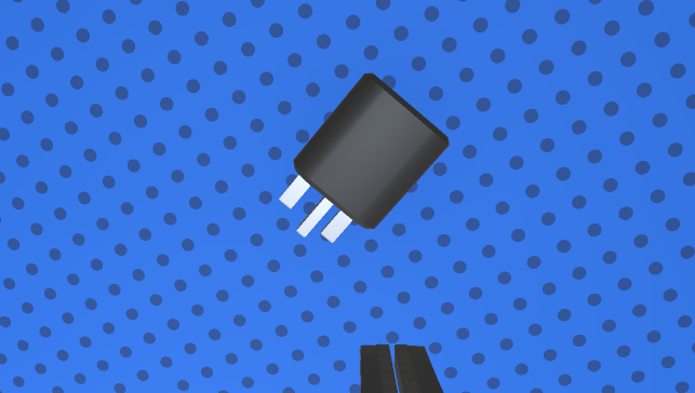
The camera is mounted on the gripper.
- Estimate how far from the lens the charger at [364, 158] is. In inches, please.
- 7.3 inches
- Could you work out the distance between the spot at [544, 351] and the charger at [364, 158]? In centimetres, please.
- 12.6 centimetres
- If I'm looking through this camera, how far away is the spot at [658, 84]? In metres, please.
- 0.214 metres
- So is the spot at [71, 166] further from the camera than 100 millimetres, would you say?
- Yes
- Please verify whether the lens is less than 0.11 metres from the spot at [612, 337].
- No
